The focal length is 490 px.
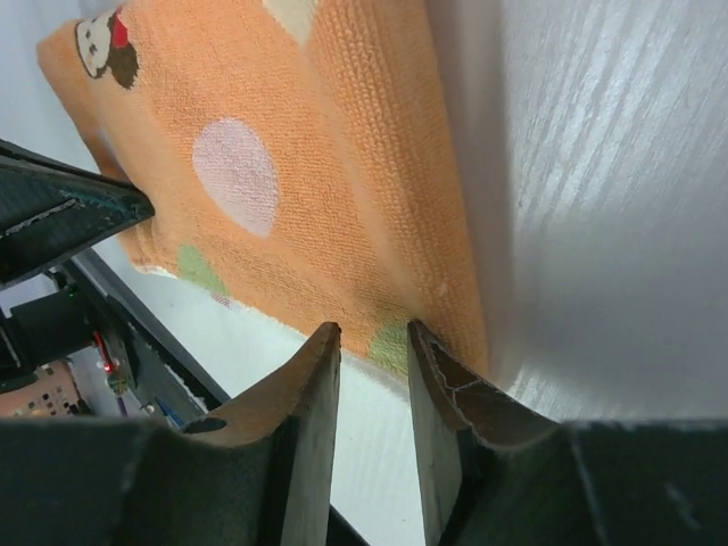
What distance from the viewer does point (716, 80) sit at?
80mm

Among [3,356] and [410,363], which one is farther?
[3,356]

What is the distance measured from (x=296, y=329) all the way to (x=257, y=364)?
0.069m

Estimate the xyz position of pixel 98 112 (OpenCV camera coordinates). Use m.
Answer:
(-0.132, -0.080, 0.248)

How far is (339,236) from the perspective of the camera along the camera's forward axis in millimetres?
154

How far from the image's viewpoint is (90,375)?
63.5 cm

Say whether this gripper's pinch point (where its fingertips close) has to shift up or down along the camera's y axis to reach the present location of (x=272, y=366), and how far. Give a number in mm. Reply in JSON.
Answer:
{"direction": "down", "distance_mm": 30}

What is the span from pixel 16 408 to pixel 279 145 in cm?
66.5

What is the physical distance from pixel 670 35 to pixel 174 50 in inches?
6.29

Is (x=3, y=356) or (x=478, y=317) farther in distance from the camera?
(x=3, y=356)

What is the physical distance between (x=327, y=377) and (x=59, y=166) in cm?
22.1

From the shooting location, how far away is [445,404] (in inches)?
3.27

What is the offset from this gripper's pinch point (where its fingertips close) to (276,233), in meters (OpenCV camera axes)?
(-0.035, -0.032, 0.033)

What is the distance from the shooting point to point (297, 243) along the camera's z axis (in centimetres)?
17.5

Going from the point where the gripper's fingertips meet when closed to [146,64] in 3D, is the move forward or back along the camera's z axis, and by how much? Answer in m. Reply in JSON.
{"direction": "forward", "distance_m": 0.047}

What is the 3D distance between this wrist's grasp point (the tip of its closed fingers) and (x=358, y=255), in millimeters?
23

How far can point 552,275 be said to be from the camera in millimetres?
115

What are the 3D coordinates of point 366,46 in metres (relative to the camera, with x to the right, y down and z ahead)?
(0.001, -0.052, 0.112)

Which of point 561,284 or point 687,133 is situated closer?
point 687,133

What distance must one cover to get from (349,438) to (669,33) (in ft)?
0.611

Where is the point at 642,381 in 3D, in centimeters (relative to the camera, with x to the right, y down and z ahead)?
(6.2, 2.4, 10.8)

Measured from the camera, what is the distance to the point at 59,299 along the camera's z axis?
0.476 meters

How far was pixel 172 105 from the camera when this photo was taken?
0.644 feet

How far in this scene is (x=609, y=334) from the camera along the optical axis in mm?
110

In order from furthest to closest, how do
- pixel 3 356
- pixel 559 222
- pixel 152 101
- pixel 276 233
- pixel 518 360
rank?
1. pixel 3 356
2. pixel 152 101
3. pixel 276 233
4. pixel 518 360
5. pixel 559 222

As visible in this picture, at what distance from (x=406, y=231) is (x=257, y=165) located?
0.235 feet

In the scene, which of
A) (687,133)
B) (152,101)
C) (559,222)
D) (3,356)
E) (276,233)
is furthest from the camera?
(3,356)
